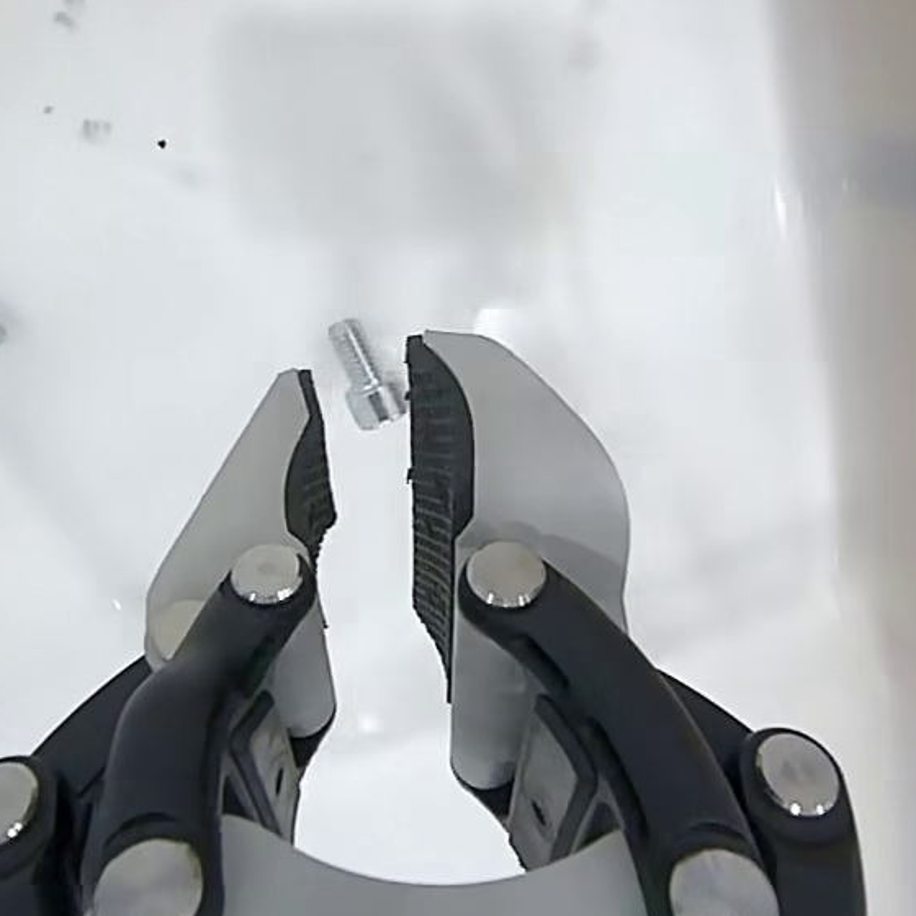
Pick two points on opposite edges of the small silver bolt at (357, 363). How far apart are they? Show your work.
Real span ≈ 2.5 cm
Edge pixels: (337, 322), (387, 421)
Span in pixels = √((387 − 337)² + (421 − 322)²) = 111 px
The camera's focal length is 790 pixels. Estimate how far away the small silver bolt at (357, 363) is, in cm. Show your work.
Depth = focal length × real span ÷ span in pixels = 790 × 2.5 ÷ 111 = 17.8 cm
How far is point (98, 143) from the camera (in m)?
0.14
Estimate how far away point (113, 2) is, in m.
0.13
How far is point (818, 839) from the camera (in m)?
0.07
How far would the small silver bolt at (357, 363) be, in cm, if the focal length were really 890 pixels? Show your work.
Depth = focal length × real span ÷ span in pixels = 890 × 2.5 ÷ 111 = 20.0 cm
